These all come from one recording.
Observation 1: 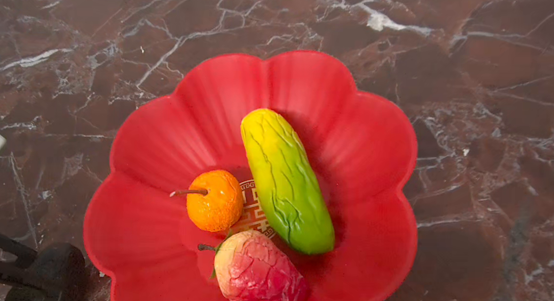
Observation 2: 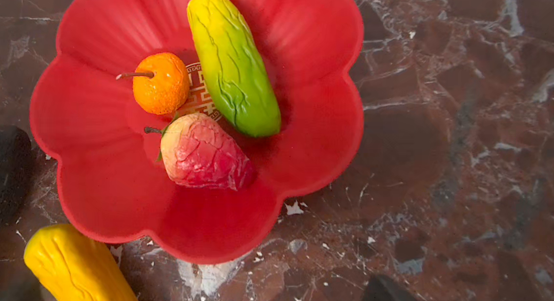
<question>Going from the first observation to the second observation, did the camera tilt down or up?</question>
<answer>Down</answer>
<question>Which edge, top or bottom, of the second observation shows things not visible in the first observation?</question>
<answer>Bottom</answer>
